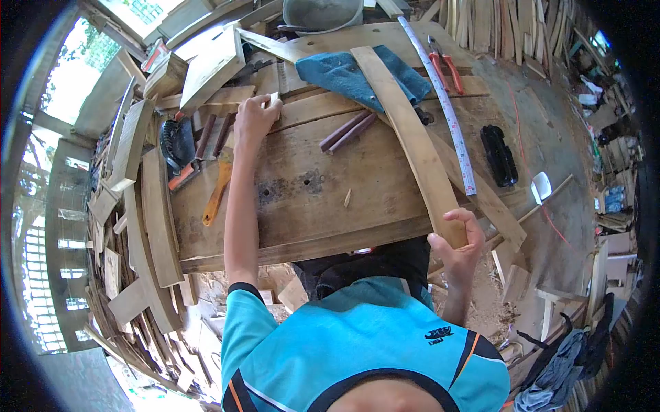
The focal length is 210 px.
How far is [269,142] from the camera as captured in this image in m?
0.365

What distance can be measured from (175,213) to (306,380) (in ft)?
1.390

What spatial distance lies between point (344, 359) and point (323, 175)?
268 millimetres

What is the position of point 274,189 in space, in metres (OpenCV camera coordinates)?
(-0.091, -0.035, 0.352)

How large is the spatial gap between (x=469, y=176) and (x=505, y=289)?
1.164 m

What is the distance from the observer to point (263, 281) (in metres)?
1.204

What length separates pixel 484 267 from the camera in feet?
3.212

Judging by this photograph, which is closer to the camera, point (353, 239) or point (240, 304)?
point (240, 304)

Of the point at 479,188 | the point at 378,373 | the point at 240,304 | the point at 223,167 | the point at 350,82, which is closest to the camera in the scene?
the point at 378,373

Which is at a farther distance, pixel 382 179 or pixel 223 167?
pixel 223 167

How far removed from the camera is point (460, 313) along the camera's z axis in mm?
244

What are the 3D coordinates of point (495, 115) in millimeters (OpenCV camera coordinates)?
(339, -193, 295)

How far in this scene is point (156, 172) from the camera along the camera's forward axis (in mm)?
375

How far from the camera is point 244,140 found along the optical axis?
0.999 feet

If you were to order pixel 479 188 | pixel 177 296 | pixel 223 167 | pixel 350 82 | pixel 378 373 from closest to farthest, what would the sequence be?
pixel 378 373, pixel 479 188, pixel 350 82, pixel 223 167, pixel 177 296

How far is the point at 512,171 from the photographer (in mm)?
269

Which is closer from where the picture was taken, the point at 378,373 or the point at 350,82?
the point at 378,373

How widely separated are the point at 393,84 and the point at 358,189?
193 mm

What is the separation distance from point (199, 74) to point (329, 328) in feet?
1.941

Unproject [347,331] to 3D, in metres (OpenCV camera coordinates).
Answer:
(0.027, 0.163, 0.251)

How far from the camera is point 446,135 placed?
1.026ft

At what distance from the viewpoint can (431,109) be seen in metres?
0.323

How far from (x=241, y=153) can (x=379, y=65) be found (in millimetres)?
291
